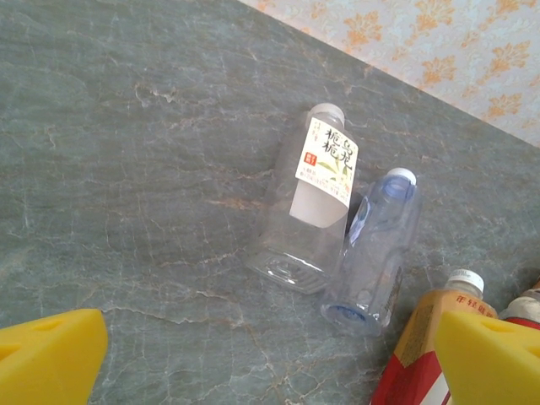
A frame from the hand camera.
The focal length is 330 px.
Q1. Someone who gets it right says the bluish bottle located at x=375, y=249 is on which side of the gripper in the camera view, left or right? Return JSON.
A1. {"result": "right"}

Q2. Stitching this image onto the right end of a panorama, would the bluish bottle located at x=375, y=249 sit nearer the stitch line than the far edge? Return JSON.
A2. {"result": "no"}

